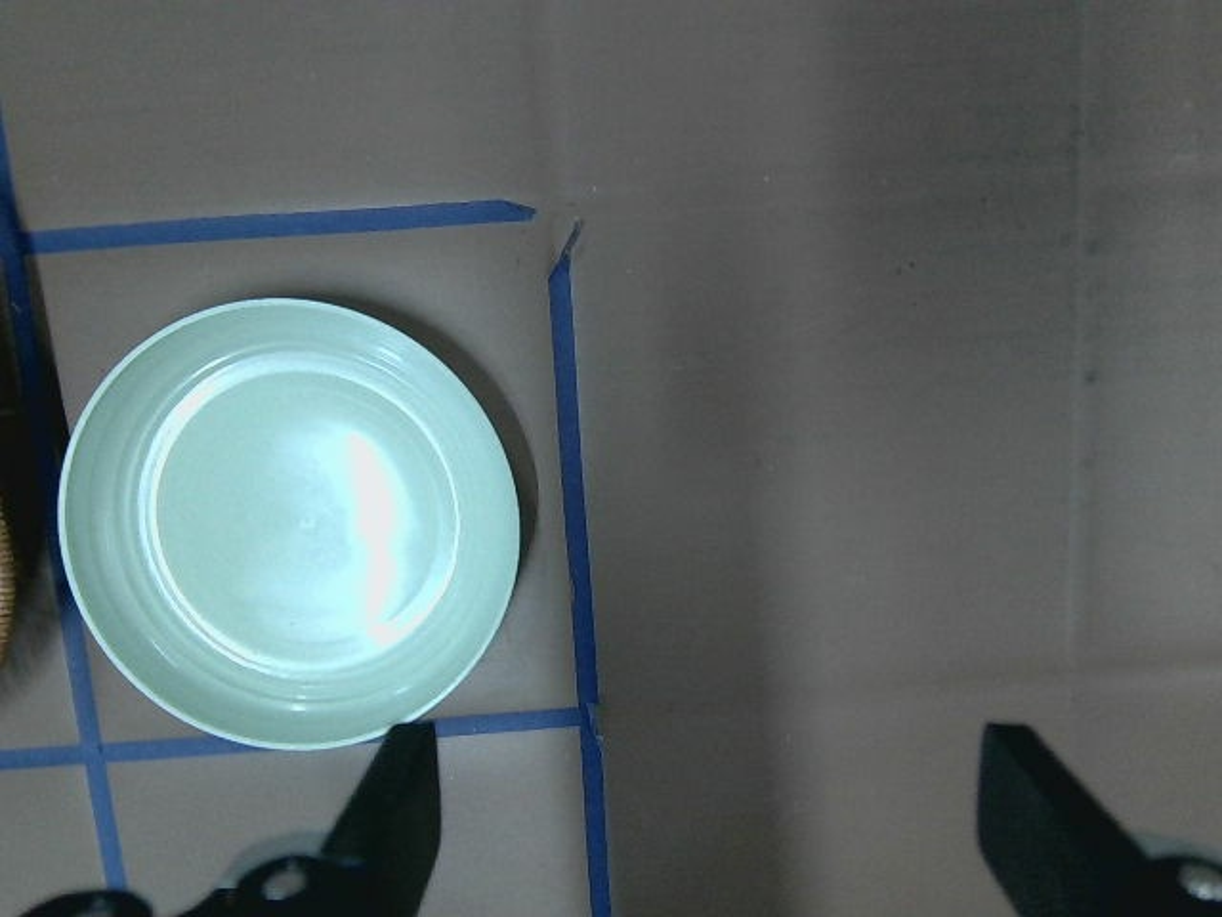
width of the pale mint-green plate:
7.8 in
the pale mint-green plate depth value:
16.1 in
